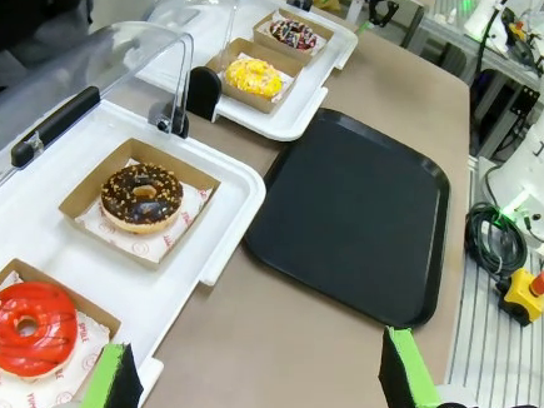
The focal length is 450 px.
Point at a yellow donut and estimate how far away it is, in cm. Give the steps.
Pixel: (251, 75)
Edges: (228, 67), (281, 85)
Apparent size = sqrt((281 - 228)^2 + (85 - 67)^2) = 56 px
Real size: about 9.0 cm
Depth = focal length * real size / apparent size = 450 * 9.0 / 56 = 72.3 cm
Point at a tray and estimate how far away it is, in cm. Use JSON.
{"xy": [352, 219], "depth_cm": 59.3}
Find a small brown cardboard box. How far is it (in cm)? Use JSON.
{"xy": [26, 272], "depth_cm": 41.6}
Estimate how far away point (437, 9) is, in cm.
167.4
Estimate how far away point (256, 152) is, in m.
0.64
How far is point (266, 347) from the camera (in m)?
0.45
